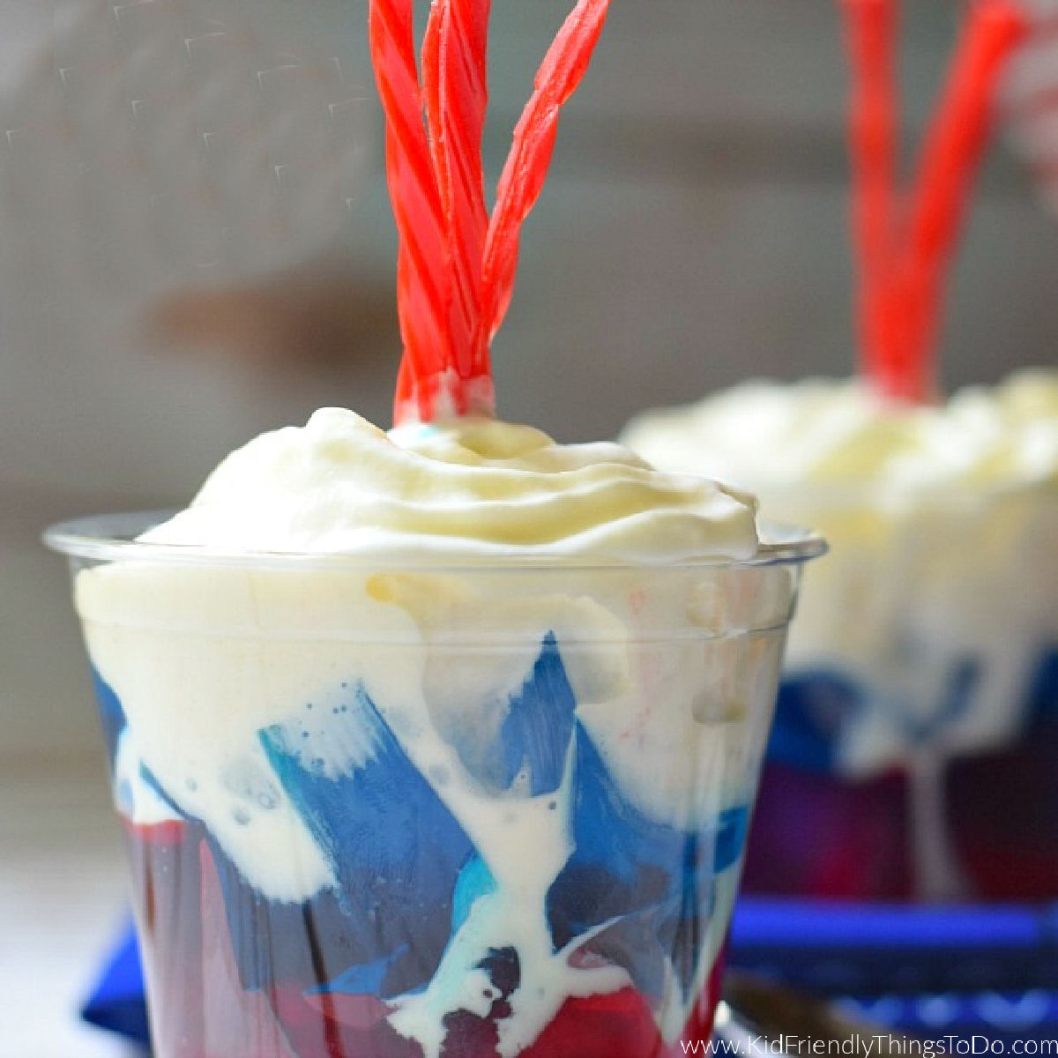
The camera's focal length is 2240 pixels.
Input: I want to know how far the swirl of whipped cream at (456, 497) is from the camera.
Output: Approx. 263 millimeters.
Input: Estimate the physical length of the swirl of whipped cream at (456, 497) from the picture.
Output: Approx. 71 millimeters.
